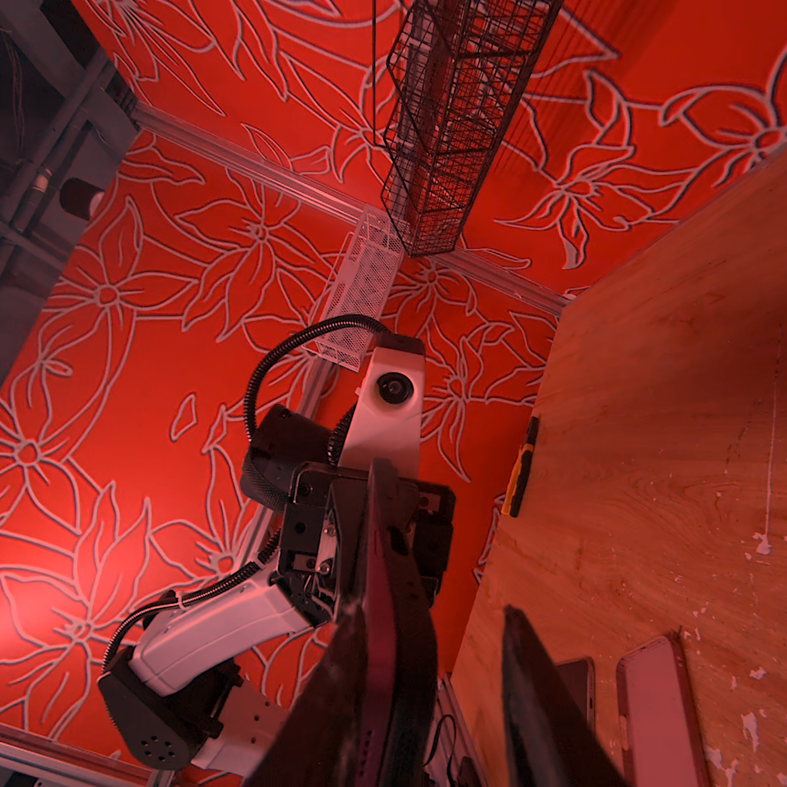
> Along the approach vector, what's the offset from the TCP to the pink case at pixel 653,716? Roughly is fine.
13 cm
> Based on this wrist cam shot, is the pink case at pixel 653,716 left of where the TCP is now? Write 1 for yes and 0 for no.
0
